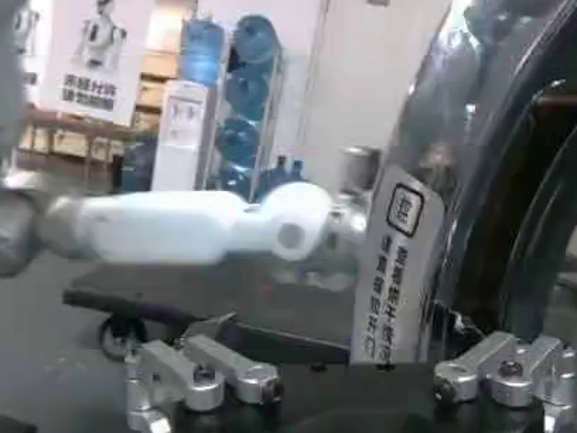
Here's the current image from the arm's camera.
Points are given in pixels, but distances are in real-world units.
Between the spot at (x=236, y=119) and the spot at (x=303, y=70), the distance is 59 cm.
The depth of the spot at (x=424, y=38) minus the depth of the spot at (x=320, y=360) comes out to 201 cm.
The spot at (x=89, y=74) has a depth from the camera of 296 cm.
The spot at (x=236, y=119) appears at a camera distance of 294 cm.
Straight-line distance, the spot at (x=269, y=183) to the spot at (x=89, y=74): 132 cm.
